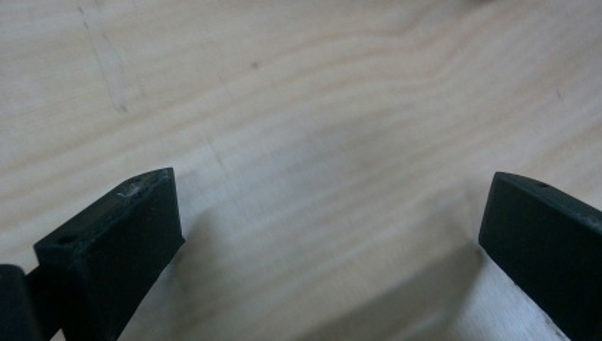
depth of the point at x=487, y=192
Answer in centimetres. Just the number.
10.5
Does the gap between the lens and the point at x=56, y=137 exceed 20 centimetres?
no
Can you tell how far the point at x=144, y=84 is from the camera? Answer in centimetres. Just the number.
12.4
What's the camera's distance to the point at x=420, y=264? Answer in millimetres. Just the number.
95
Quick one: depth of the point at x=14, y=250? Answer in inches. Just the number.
3.8
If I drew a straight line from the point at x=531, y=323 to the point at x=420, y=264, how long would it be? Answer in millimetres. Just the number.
34
